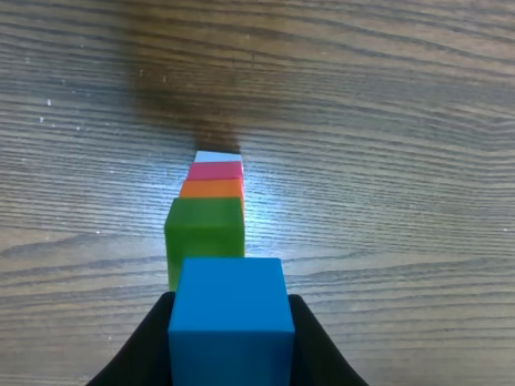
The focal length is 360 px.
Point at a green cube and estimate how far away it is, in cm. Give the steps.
Pixel: (205, 237)
Edges: (165, 244), (244, 238)
Size in pixels = √((244 − 165)² + (244 − 238)²) = 79 px
Real size ≈ 2.6 cm
Distance from the camera = focal length × real size ÷ size in pixels = 360 × 2.6 ÷ 79 = 11.8 cm
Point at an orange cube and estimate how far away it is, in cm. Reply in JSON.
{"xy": [211, 189], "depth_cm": 14.8}
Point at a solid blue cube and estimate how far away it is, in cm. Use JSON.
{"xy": [231, 323], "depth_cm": 8.0}
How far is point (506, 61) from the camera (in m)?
0.198
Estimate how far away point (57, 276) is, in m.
0.237
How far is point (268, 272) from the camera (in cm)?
9.4
